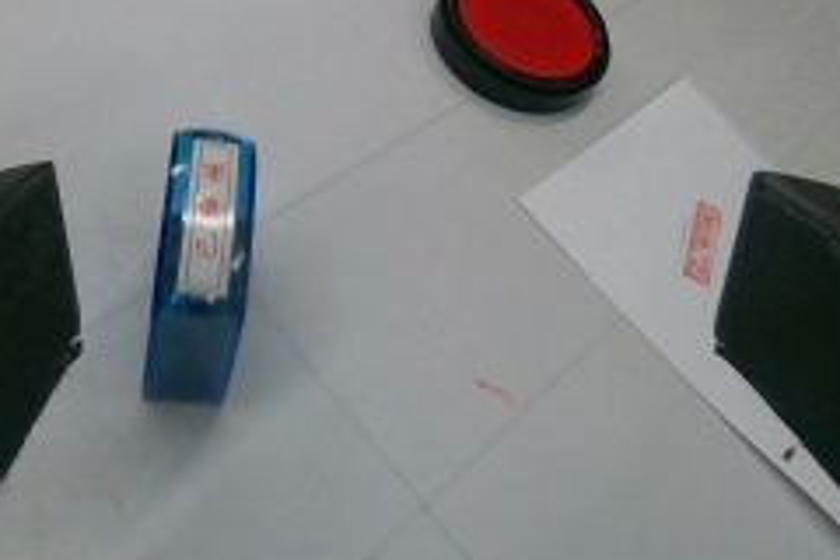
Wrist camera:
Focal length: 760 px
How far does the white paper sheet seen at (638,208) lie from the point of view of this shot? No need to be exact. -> 27 cm
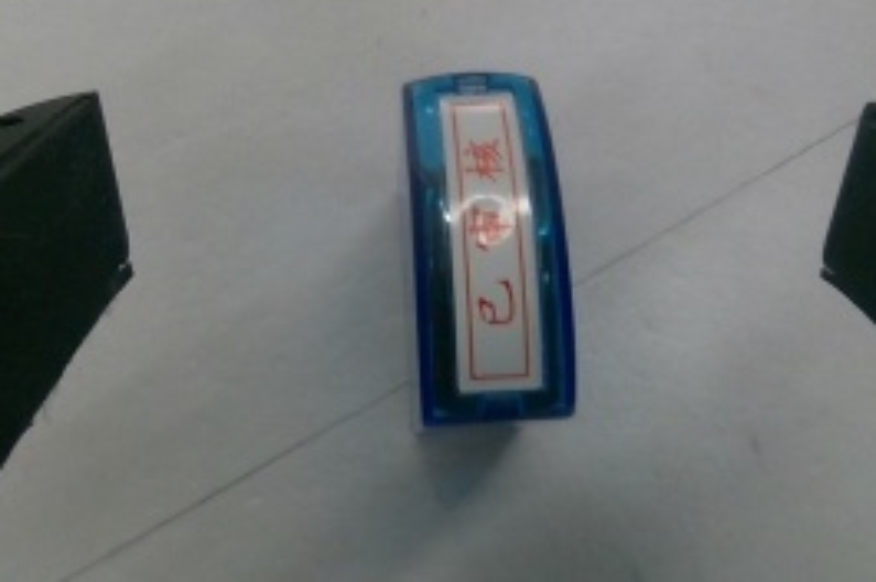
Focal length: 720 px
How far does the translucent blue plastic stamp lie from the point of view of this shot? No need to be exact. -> 8 cm
